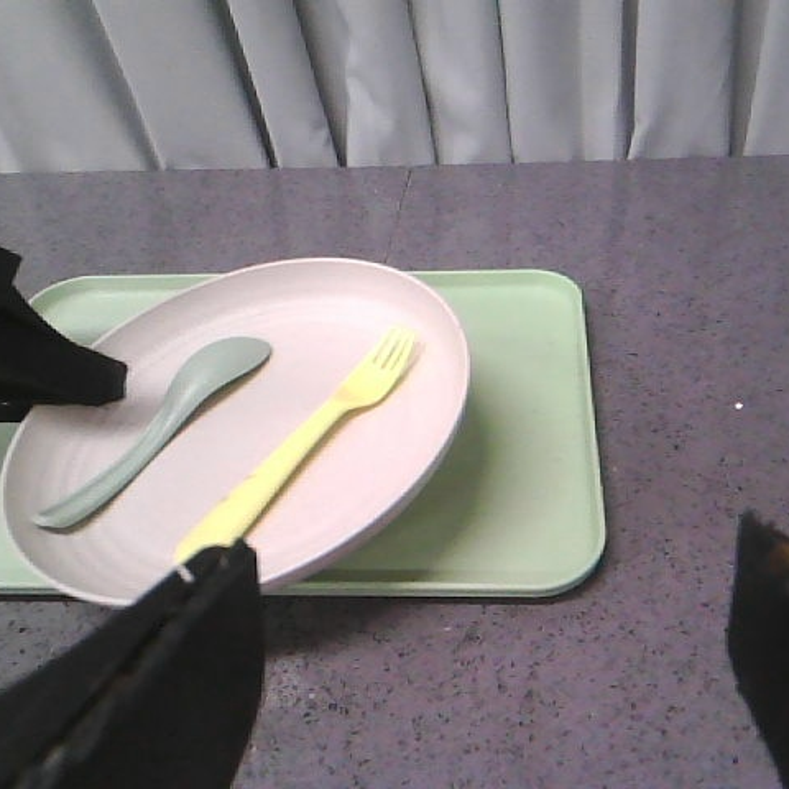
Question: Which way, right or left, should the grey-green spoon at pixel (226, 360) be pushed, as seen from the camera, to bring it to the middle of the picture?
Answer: Right

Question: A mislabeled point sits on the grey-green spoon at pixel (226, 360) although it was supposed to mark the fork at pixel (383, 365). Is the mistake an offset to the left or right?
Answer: Left

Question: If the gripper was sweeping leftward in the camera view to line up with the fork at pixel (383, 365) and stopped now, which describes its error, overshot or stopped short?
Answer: Stopped short

